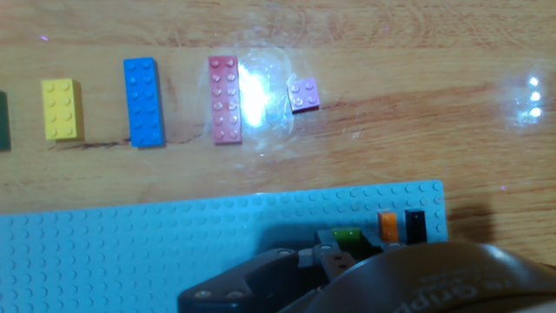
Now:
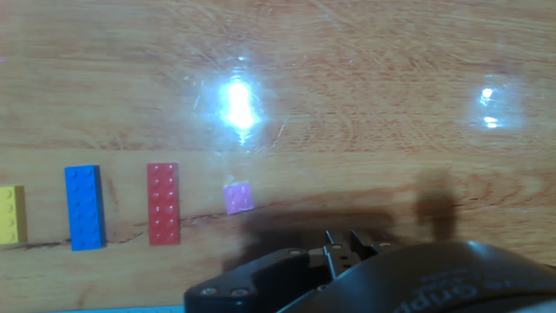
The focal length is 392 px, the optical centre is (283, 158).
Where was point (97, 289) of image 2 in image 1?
[157, 192]
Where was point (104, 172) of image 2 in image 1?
[162, 70]
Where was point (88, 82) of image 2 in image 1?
out of view
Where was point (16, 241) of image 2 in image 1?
[74, 135]
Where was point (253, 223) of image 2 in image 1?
[318, 124]
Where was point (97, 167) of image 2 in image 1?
[156, 62]
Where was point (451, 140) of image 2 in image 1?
[532, 35]
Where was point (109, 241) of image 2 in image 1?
[168, 141]
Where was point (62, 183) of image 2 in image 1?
[119, 80]
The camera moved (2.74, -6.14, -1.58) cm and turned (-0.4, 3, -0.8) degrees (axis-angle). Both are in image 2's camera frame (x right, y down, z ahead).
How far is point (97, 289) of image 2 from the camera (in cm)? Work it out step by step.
Same point in image 1: (157, 192)
Lens distortion: small
With the camera's turn undone = (157, 192) rotated by (0.4, -3, 0.8) degrees = (134, 188)
Shift in y = 188 − 289 = -101 px
Pixels from centre = 188 − 158 = 30 px
Depth = (focal length × move down − pixels from centre × move ahead) / shift = (392 × (-6.14) − 30 × (-1.58)) / (-101) = (-2406.88 − (-47.4)) / (-101) = -2359.48 / (-101) = 23.4 cm
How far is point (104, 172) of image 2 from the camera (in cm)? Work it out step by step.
Same point in image 1: (162, 70)
Lens distortion: small
With the camera's turn undone = (162, 70) rotated by (0.4, -3, 0.8) degrees = (140, 64)
Shift in y = 64 − 172 = -108 px
Pixels from centre = 64 − 158 = -94 px
Depth = (focal length × move down − pixels from centre × move ahead) / shift = (392 × (-6.14) − (-94) × (-1.58)) / (-108) = (-2406.88 − 148.52) / (-108) = -2555.4 / (-108) = 23.7 cm
